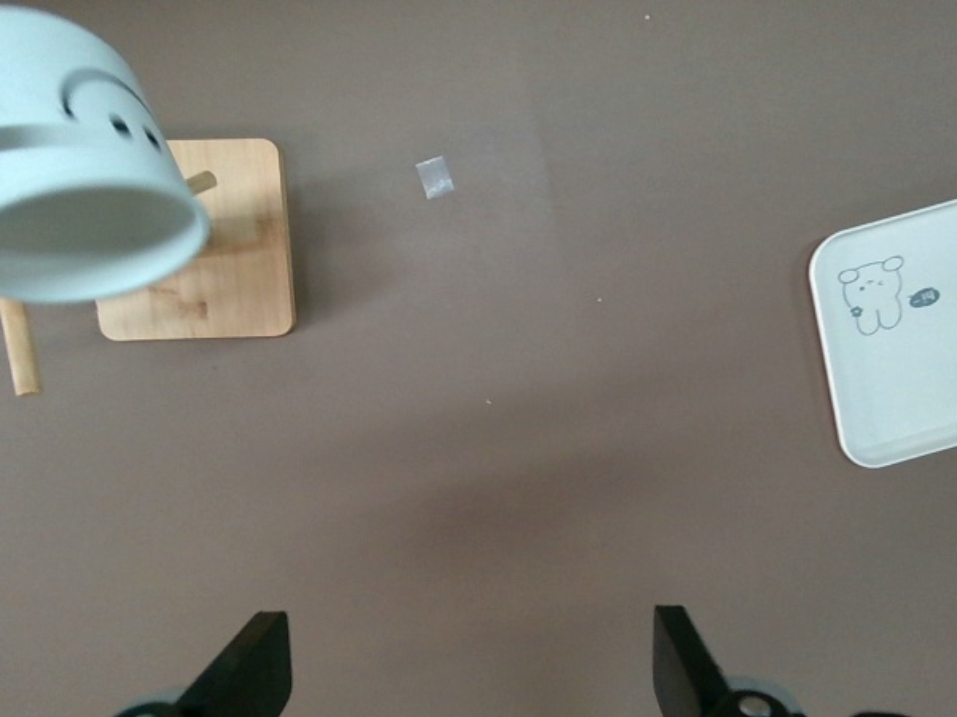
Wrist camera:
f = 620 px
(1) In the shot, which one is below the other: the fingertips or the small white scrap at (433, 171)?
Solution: the fingertips
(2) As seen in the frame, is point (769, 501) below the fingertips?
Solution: no
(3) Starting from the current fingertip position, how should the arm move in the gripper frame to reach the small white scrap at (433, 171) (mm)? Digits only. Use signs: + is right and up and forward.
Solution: [-57, 212, 367]
